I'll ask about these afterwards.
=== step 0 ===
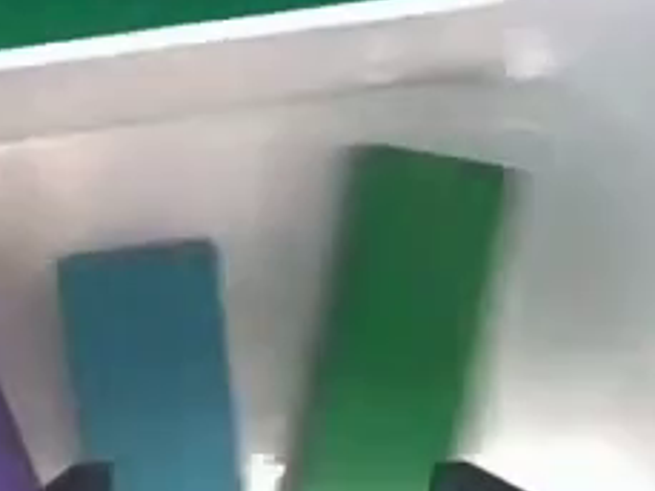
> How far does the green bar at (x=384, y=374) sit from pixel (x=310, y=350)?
1.3 centimetres.
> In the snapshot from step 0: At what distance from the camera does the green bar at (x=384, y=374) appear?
15.1 centimetres.
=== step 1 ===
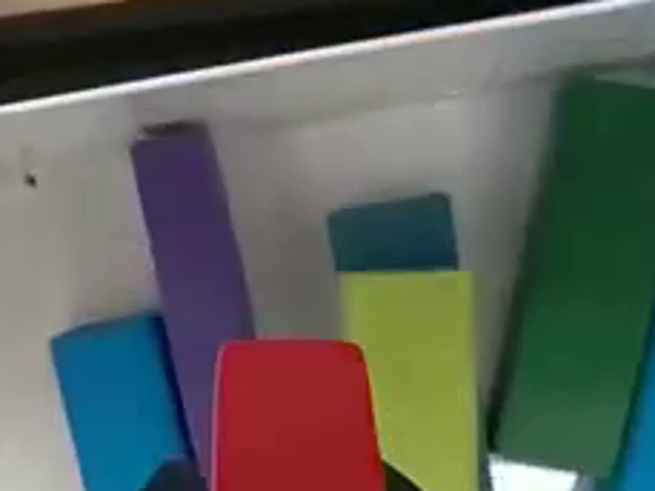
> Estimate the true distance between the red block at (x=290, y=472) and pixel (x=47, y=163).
14.3 centimetres.
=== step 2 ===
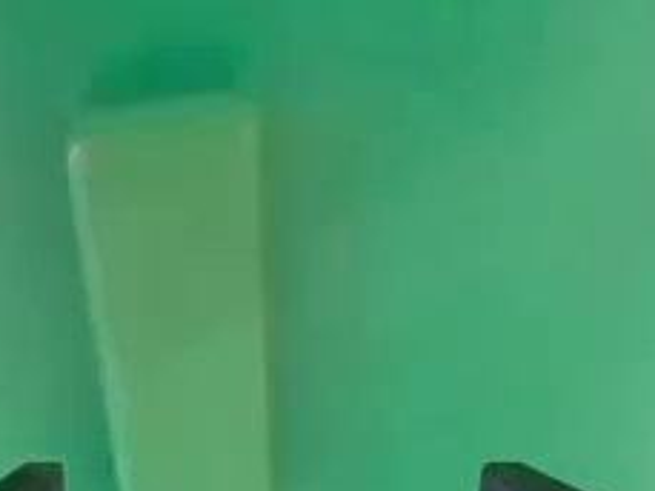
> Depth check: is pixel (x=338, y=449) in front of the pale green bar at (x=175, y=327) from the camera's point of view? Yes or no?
No.
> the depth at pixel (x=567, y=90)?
13.2 centimetres.
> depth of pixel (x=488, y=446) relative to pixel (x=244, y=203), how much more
3.5 centimetres.
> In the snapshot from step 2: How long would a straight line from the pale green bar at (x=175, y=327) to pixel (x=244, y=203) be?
2.3 centimetres.
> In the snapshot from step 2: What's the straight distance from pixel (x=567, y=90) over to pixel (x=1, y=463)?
10.7 centimetres.
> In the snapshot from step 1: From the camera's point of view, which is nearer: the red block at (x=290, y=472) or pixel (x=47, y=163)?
The red block at (x=290, y=472).
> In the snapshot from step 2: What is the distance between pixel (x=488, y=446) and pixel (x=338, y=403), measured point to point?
2.8 centimetres.
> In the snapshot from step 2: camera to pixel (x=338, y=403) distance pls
15.5 centimetres.
